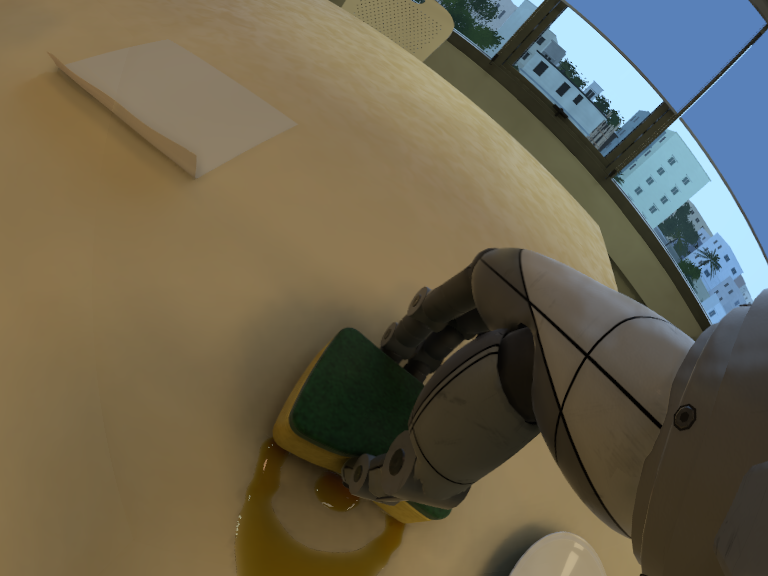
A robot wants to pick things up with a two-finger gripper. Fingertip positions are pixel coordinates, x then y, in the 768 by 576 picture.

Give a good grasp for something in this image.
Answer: [[97, 132], [164, 130]]

